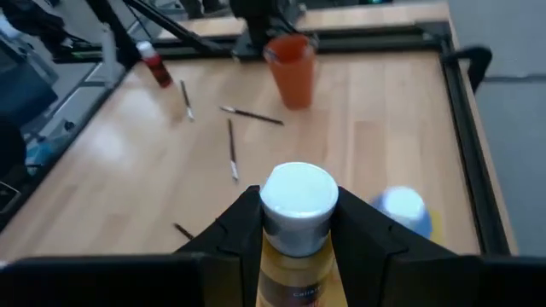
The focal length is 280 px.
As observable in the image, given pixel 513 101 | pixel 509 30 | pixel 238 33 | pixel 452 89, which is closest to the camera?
pixel 452 89

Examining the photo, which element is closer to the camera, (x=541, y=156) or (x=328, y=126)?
(x=328, y=126)

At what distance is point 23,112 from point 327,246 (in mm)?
1752

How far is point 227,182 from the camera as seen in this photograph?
44.1cm

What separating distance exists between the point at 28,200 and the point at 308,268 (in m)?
0.612

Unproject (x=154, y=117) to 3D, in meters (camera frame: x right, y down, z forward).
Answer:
(-0.244, -0.071, 0.576)

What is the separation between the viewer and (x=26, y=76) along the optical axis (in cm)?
147.1

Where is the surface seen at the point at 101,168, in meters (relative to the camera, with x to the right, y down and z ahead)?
(-0.320, 0.032, 0.515)

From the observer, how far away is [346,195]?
0.313 ft

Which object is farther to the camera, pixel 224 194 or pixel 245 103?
pixel 245 103

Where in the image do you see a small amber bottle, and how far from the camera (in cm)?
(297, 223), 8.7 cm

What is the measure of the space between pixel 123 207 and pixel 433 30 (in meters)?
0.658

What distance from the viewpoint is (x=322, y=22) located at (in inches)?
26.34

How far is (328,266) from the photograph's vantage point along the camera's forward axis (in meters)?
0.104

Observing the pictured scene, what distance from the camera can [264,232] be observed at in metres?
0.098

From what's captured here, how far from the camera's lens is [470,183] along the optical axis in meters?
0.357

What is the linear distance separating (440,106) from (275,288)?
460mm

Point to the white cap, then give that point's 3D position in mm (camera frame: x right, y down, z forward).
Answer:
(298, 195), at (9, 15, 93)

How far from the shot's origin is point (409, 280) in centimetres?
5.3
